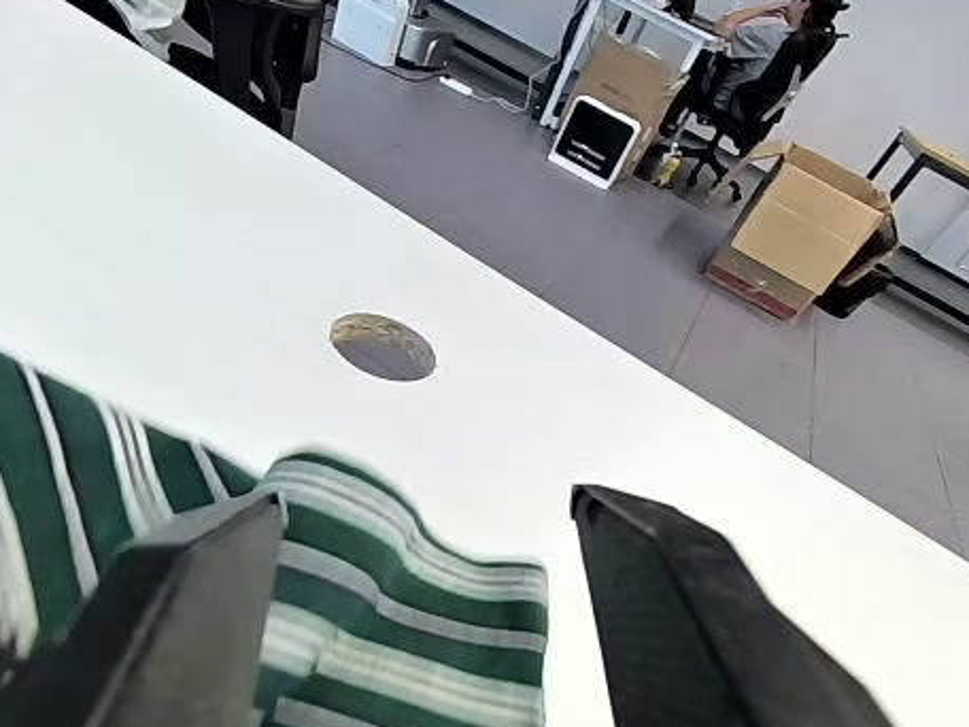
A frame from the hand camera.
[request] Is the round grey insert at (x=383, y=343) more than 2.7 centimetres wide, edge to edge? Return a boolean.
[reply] true
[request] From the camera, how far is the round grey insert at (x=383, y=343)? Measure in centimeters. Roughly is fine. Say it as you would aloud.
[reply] thirty centimetres
